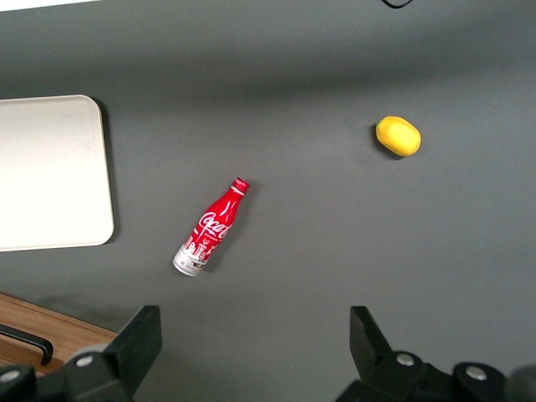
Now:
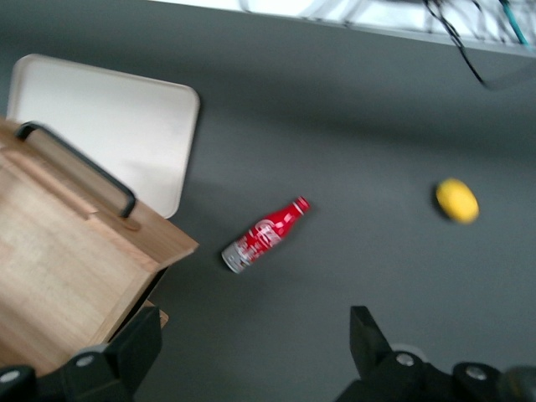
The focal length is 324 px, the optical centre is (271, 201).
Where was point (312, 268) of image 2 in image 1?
[273, 248]
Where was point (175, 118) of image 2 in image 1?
[81, 133]
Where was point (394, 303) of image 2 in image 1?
[366, 259]
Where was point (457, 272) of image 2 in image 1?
[420, 209]
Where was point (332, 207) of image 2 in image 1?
[273, 179]
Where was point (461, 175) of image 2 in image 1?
[397, 108]
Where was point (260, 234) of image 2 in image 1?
[205, 229]
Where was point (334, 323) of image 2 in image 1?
[312, 298]
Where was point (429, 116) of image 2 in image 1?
[346, 56]
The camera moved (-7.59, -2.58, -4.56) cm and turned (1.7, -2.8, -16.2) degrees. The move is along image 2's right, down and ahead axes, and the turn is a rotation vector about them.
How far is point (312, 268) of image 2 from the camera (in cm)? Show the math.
Same point in image 1: (273, 248)
Lens distortion: small
With the camera's turn undone = (273, 248) rotated by (-1.7, 2.8, 16.2) degrees = (274, 259)
Shift in x = 274 − 312 = -38 px
Pixels from centre = 274 − 271 = 3 px
Depth = (focal length × move right − pixels from centre × move ahead) / shift = (324 × (-7.59) − 3 × (-4.56)) / (-38) = (-2459.16 − (-13.68)) / (-38) = -2445.48 / (-38) = 64.4 cm
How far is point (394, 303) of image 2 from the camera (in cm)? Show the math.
Same point in image 1: (366, 259)
Lens distortion: small
With the camera's turn undone = (366, 259) rotated by (-1.7, 2.8, 16.2) degrees = (362, 297)
Shift in x = 362 − 394 = -32 px
Pixels from centre = 362 − 271 = 91 px
Depth = (focal length × move right − pixels from centre × move ahead) / shift = (324 × (-7.59) − 91 × (-4.56)) / (-32) = (-2459.16 − (-414.96)) / (-32) = -2044.2 / (-32) = 63.9 cm
